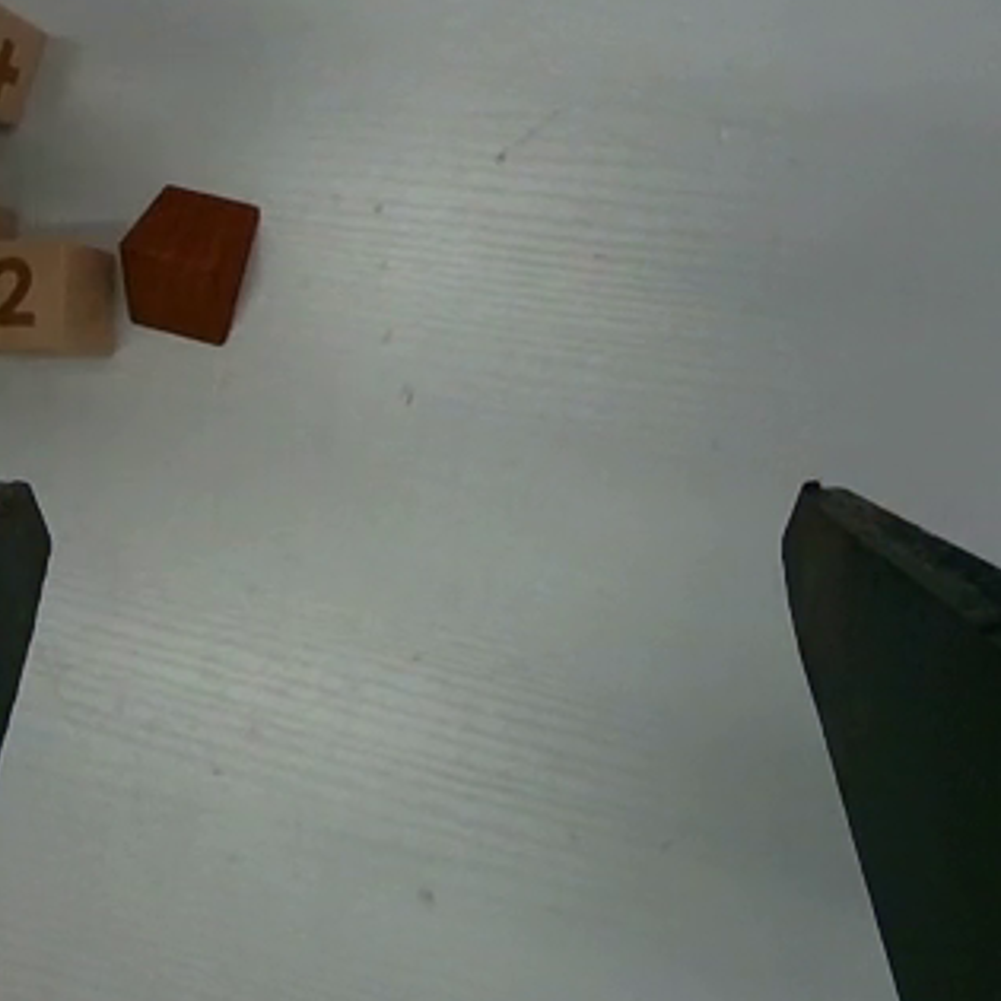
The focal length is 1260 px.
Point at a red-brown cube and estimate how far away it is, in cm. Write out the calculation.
Pixel: (185, 249)
Edges: (165, 328), (199, 196)
Size in pixels = sqrt((199 - 165)**2 + (328 - 196)**2) = 136 px
Actual size ~ 3.7 cm
Depth = focal length * actual size / size in pixels = 1260 * 3.7 / 136 = 34.3 cm
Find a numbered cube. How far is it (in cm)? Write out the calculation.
Pixel: (39, 293)
Edges: (39, 239), (39, 354)
Size in pixels = 354 - 239 = 115 px
Actual size ~ 3.0 cm
Depth = focal length * actual size / size in pixels = 1260 * 3.0 / 115 = 32.9 cm
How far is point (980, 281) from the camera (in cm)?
30.8
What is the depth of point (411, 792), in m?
0.33
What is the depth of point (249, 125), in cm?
34.8
